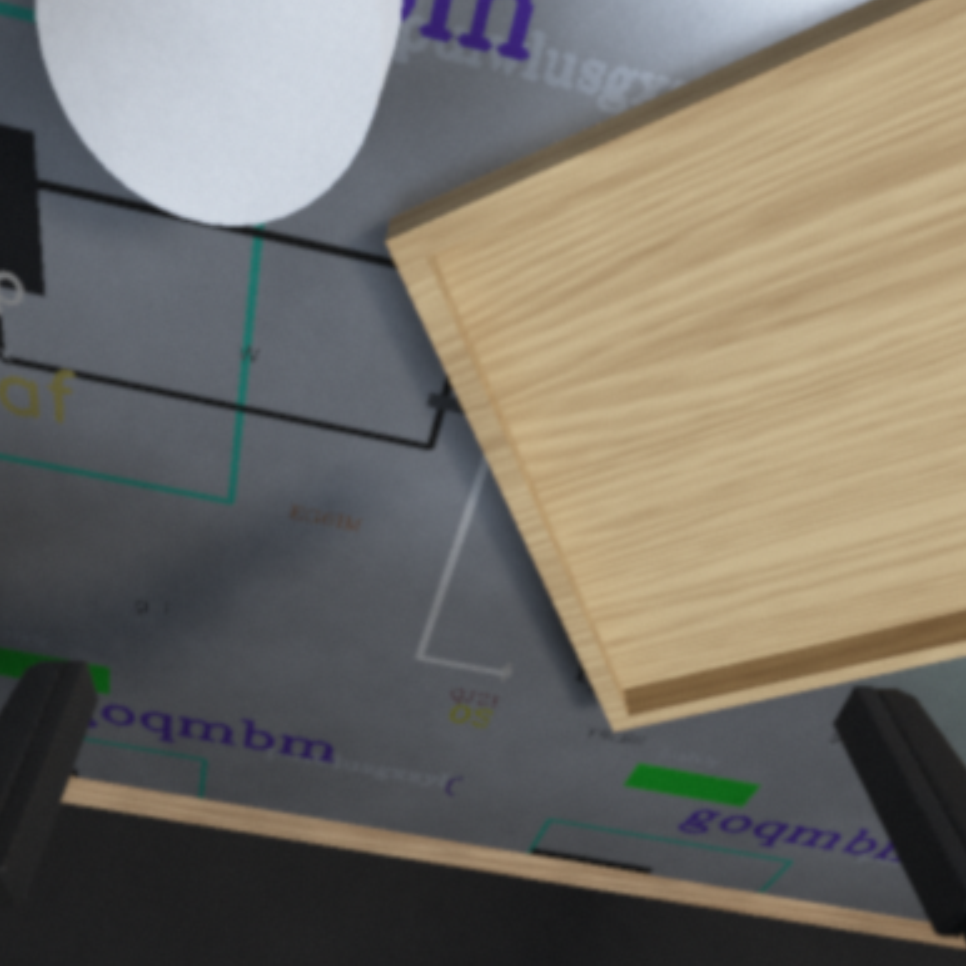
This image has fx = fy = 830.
**Question:** In gripper-forward terms, how far away is pixel x=316, y=959 from the tips? Give it in centimeters. A rough figure will do. Just the number.
**Answer:** 14

**Question:** tool tip to the cylinder, distance please
Give it in centimeters. A rough figure will do. Just the number.
**Answer:** 8

**Question:** Which way is the tray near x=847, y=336 from the gripper, left or right?
**Answer:** right

